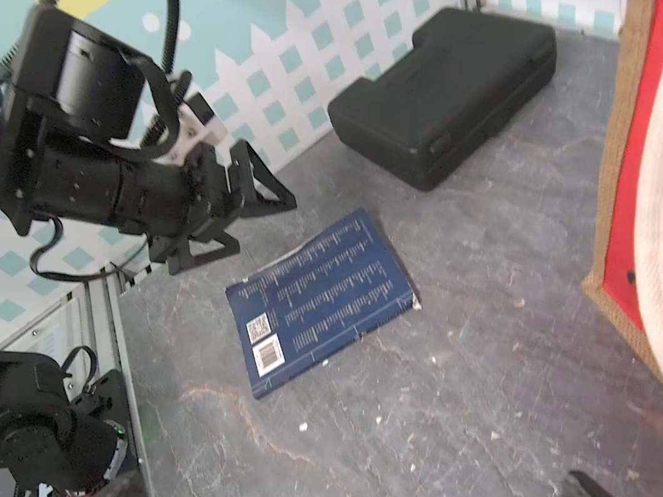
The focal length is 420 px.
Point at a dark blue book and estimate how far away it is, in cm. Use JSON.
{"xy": [337, 288], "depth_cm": 44.8}
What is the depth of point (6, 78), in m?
0.26
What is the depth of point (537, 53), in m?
0.48
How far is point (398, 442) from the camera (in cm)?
34.6
